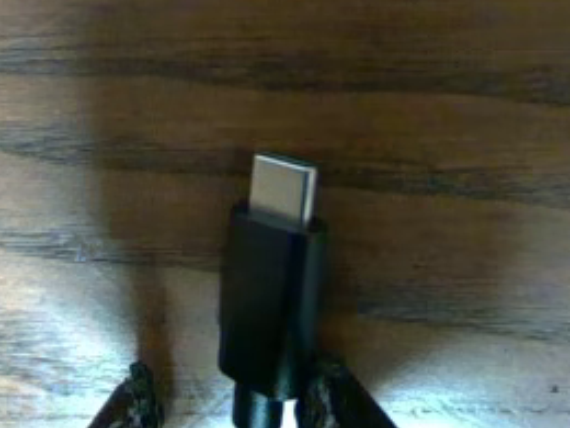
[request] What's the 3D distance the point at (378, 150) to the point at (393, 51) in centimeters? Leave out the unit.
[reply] 1.2
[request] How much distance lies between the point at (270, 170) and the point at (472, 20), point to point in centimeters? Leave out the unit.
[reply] 2.8
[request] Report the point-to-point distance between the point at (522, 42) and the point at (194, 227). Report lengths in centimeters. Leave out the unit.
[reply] 4.4
